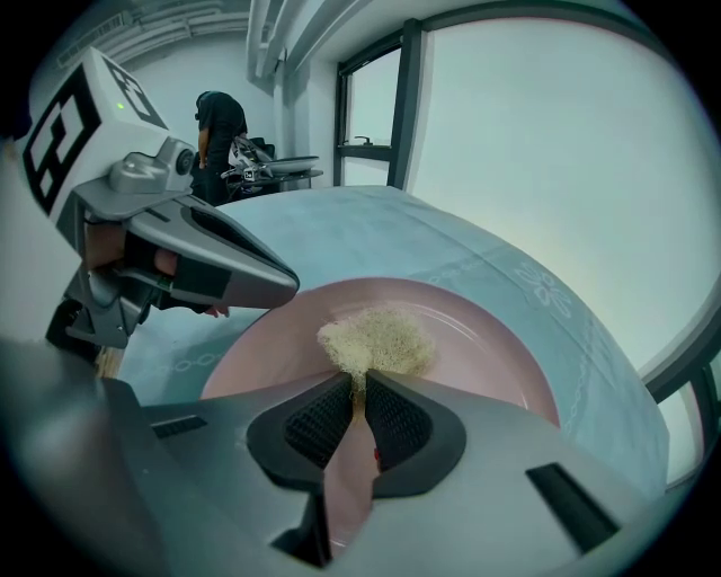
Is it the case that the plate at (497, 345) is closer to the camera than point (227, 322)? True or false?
true
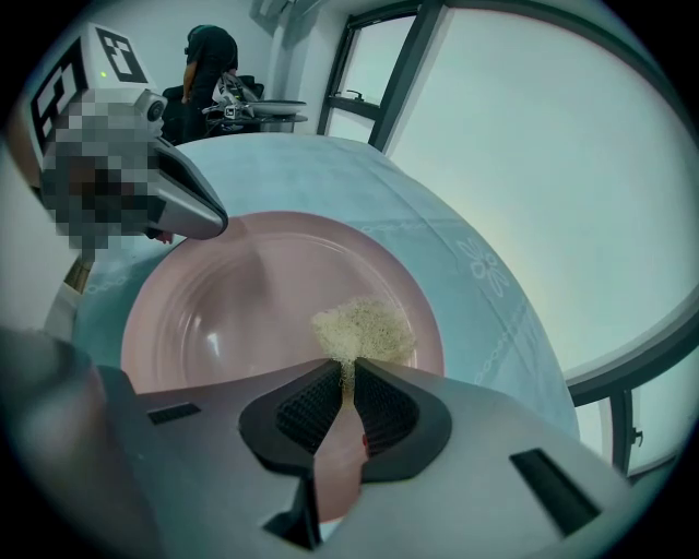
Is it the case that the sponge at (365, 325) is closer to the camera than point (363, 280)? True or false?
true
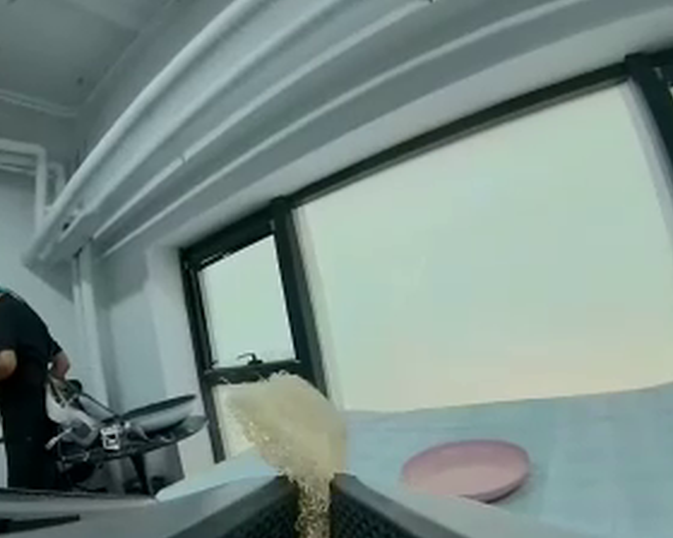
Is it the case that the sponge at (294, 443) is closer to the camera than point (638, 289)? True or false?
true
